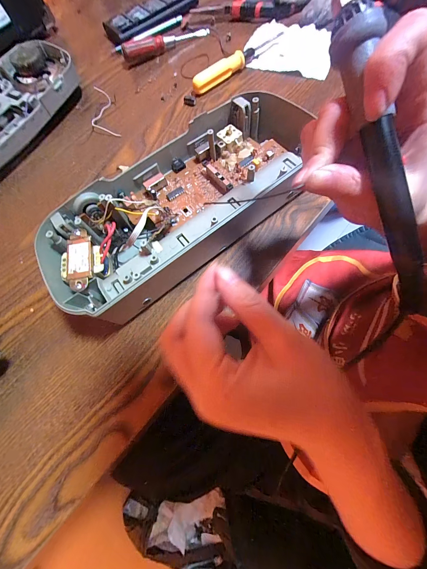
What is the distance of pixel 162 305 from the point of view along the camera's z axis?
233mm

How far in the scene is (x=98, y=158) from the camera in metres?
0.311

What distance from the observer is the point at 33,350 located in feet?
0.743

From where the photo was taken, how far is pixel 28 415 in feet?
0.676

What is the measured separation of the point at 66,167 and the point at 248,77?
0.931 feet

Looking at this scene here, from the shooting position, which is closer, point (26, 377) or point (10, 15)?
point (26, 377)

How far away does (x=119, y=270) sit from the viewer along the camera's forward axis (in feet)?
0.680

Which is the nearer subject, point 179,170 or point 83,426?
point 83,426

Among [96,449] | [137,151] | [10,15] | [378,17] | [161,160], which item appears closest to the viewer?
[378,17]

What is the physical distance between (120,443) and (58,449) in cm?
5.4

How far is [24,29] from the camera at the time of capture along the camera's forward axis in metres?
0.377

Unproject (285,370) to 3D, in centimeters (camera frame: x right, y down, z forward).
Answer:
(3.4, 4.1, 11.0)

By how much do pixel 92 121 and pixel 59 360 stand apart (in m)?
0.315

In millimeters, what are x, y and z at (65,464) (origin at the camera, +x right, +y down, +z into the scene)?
(-121, 147, 191)

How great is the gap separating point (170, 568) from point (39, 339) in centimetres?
69.0

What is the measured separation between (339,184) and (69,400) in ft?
0.869

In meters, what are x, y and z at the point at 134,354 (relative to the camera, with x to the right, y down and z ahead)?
(-0.074, 0.065, 0.219)

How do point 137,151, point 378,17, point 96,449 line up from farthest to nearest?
point 137,151
point 96,449
point 378,17

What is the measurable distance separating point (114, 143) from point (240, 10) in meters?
0.313

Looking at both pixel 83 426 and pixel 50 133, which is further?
pixel 50 133

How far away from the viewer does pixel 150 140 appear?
313mm

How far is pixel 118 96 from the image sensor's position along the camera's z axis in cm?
34.0

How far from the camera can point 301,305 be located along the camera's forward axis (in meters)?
0.385
